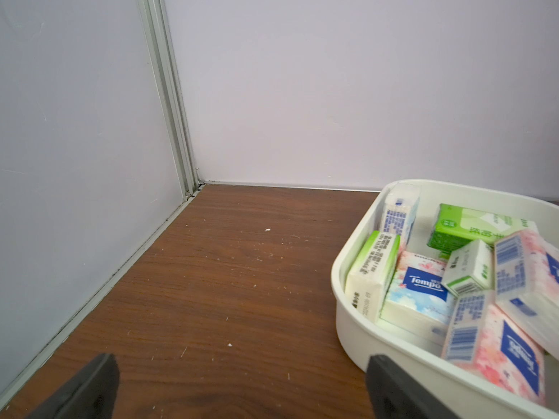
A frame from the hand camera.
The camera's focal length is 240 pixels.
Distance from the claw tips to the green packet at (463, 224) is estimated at 10.5 inches.
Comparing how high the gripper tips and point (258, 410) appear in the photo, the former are higher.
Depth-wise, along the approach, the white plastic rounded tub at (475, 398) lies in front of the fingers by 0.5 inches.
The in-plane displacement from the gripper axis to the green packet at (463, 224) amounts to 8.6 inches to the right and 1.0 inches down.
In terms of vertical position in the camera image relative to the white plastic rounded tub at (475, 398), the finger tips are further up.
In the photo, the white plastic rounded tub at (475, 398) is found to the right of the gripper.
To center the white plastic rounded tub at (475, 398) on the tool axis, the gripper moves 4.8 inches to the right and 1.9 inches down.
